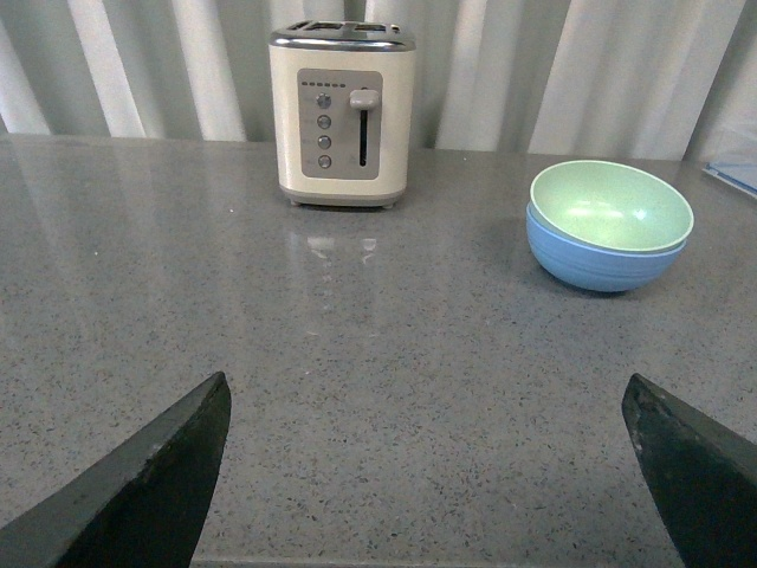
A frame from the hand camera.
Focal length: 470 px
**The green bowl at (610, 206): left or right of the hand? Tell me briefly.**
Confirmed: right.

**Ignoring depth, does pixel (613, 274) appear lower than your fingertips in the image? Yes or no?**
No.

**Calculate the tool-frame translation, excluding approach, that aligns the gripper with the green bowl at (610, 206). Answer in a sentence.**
Go 8.6 inches to the right and 3.5 inches down.

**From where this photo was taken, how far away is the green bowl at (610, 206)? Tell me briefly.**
Estimated at 18.1 inches.

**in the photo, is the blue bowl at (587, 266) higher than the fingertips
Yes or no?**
Yes.

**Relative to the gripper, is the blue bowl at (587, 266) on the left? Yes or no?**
No.

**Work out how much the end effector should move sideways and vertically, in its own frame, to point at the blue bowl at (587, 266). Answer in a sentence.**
The sideways and vertical offset from the gripper's axis to the blue bowl at (587, 266) is 6.4 inches to the right and 4.1 inches down.

